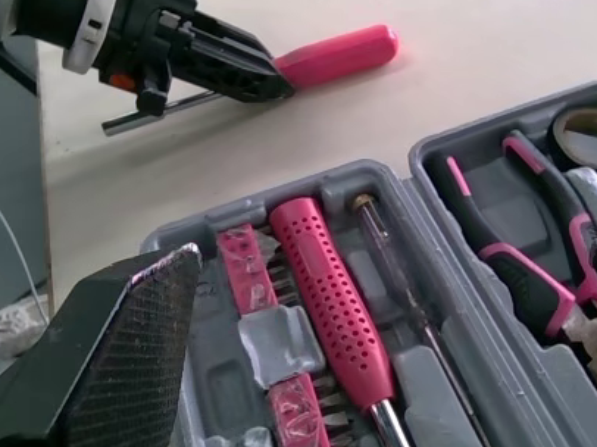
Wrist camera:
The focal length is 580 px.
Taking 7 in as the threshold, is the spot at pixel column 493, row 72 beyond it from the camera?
Yes
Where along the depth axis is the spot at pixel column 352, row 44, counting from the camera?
~33.2 cm
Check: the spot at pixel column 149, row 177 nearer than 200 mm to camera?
No
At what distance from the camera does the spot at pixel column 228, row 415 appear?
~22.1 cm
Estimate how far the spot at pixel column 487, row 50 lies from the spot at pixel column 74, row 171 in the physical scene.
~24.6 cm
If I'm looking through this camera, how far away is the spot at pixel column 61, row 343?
~6.8 cm
